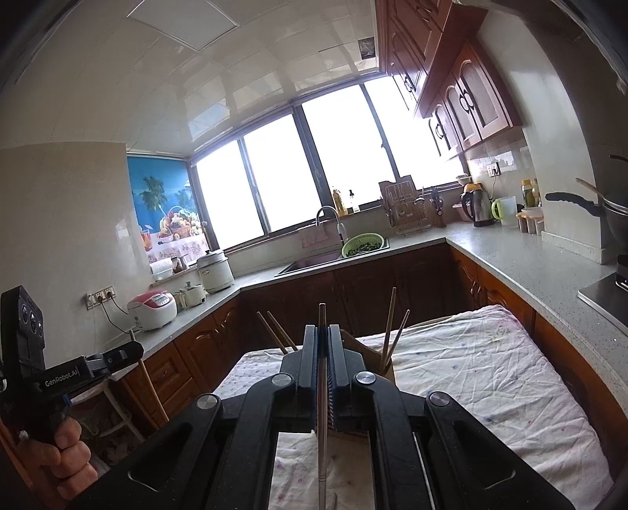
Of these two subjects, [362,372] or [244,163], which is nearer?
[362,372]

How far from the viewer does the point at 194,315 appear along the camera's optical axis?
1312 mm

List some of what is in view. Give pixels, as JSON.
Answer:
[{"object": "brown utensil holder", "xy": [388, 371]}, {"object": "grey metal chopstick", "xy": [322, 431]}]

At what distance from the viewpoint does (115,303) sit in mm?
1158

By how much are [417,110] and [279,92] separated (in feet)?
3.954

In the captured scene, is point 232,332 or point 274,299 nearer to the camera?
point 232,332

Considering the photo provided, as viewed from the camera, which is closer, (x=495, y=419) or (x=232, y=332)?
(x=495, y=419)

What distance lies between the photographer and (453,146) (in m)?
1.261

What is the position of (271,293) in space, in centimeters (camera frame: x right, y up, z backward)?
(-33.0, -16.5, -165.6)

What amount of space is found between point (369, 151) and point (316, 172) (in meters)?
0.529

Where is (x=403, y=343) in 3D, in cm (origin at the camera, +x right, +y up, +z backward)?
(20.8, -18.2, -54.9)

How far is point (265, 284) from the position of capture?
1651 millimetres

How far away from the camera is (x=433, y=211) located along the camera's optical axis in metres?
1.600

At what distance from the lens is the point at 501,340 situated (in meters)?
0.402

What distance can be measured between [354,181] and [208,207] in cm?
163.5

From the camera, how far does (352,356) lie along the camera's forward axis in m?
0.095

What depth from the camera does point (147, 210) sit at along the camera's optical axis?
172.7 centimetres

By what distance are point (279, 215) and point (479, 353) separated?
2182mm
